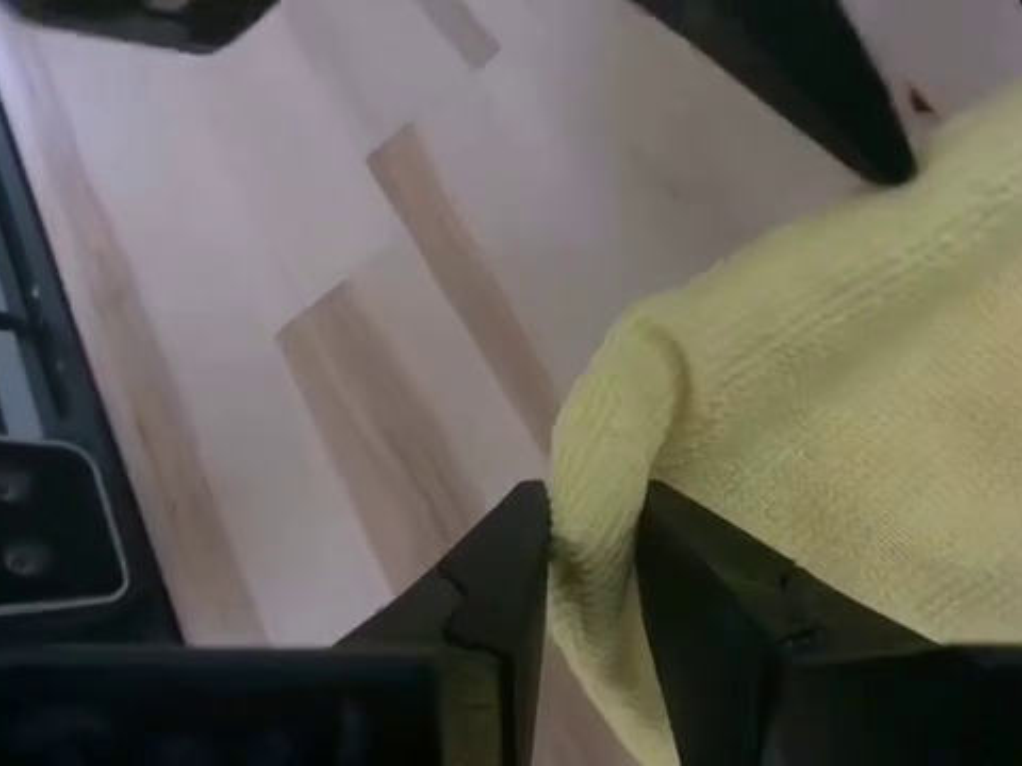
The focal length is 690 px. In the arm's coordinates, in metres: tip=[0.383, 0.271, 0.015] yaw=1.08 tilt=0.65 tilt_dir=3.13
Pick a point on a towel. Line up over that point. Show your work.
Towel: pixel (595, 501)
Spot straight below the gripper: (588, 502)
Error right in the picture ~ 0.004 m
Error up in the picture ~ 0.000 m
Picture right, in the arm's axes = (cos(yaw), sin(yaw)) = (cos(1.08), sin(1.08)) = (0.471, 0.882)
Picture up, in the arm's axes = (-sin(yaw), cos(yaw)) = (-0.882, 0.471)
Move = error right * picture right + error up * picture up = 0.004 * (0.471, 0.882) + 0.000 * (-0.882, 0.471) = (0.002, 0.004) m
Target = tip + move = (0.383, 0.271) + (0.002, 0.004) = (0.385, 0.275) m
Length of the move = sqrt(0.002**2 + 0.004**2) = 0.004 m
Already lined up (within 0.02 m)? 0.004 < 0.02, so yes
